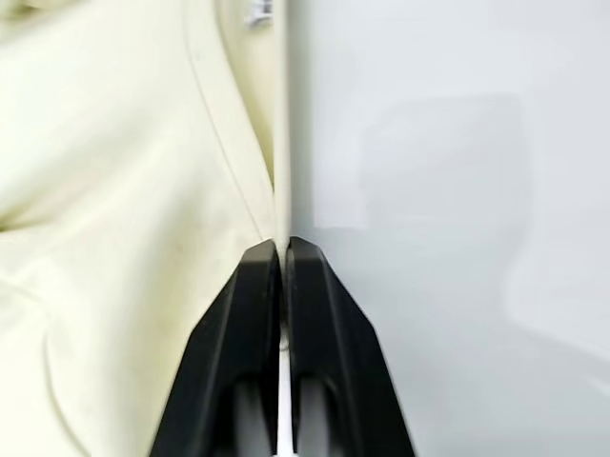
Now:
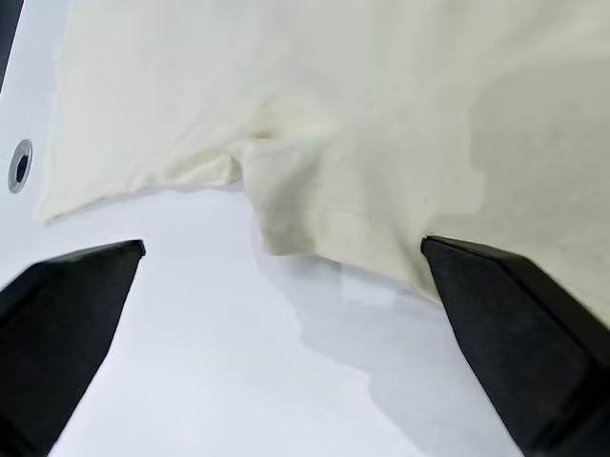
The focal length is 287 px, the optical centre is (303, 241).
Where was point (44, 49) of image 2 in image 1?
out of view
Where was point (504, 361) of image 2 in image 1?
on the gripper
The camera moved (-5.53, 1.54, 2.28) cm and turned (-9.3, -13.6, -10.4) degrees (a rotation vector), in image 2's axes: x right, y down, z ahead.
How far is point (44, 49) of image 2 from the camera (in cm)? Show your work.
Same point in image 1: out of view, so can't triangulate
Depth ≈ 31.3 cm
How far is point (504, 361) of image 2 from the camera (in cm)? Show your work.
Same point in image 1: it moves with the camera, so can't triangulate
Depth ≈ 6.3 cm
